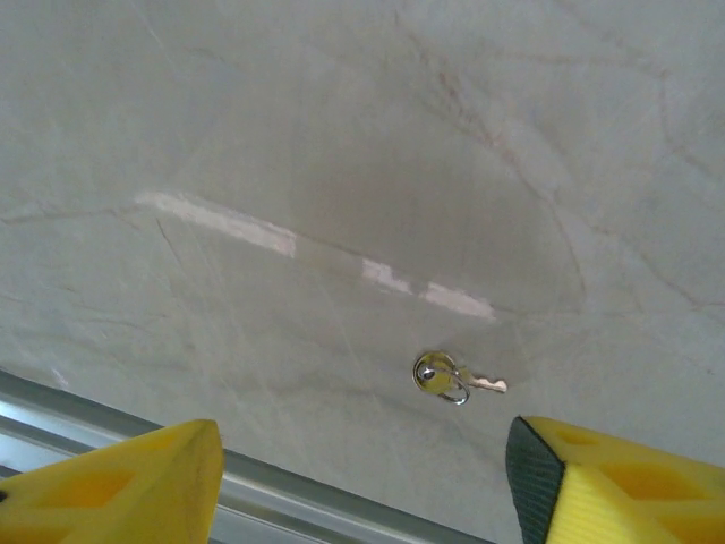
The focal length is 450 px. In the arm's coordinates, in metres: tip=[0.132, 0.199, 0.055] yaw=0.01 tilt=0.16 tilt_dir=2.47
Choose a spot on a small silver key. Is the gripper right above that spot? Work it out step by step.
Small silver key: pixel (455, 377)
Going straight down, the gripper lands at: (382, 329)
Error right in the picture ≈ 0.023 m
Error up in the picture ≈ -0.015 m
Picture right, in the arm's axes = (cos(yaw), sin(yaw)) = (cos(0.01), sin(0.01)) = (1.000, 0.010)
Picture up, in the arm's axes = (-sin(yaw), cos(yaw)) = (-0.010, 1.000)
Move = error right * picture right + error up * picture up = 0.023 * (1.000, 0.010) + (-0.015) * (-0.010, 1.000) = (0.023, -0.015) m
Goal = tip + move = (0.132, 0.199) + (0.023, -0.015) = (0.155, 0.184) m
Length of the move = sqrt(0.023^2 + (-0.015)^2) = 0.027 m
Lined up (within 0.02 m)? 0.027 >= 0.02, so no
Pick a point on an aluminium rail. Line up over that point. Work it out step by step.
Aluminium rail: pixel (284, 499)
Going straight down, the gripper lands at: (382, 329)
Error right in the picture ≈ -0.038 m
Error up in the picture ≈ -0.075 m
Picture right, in the arm's axes = (cos(yaw), sin(yaw)) = (cos(0.01), sin(0.01)) = (1.000, 0.010)
Picture up, in the arm's axes = (-sin(yaw), cos(yaw)) = (-0.010, 1.000)
Move = error right * picture right + error up * picture up = -0.038 * (1.000, 0.010) + (-0.075) * (-0.010, 1.000) = (-0.037, -0.075) m
Goal = tip + move = (0.132, 0.199) + (-0.037, -0.075) = (0.095, 0.124) m
Length of the move = sqrt((-0.037)^2 + (-0.075)^2) = 0.084 m
Lined up already (within 0.02 m)? 0.084 >= 0.02, so no
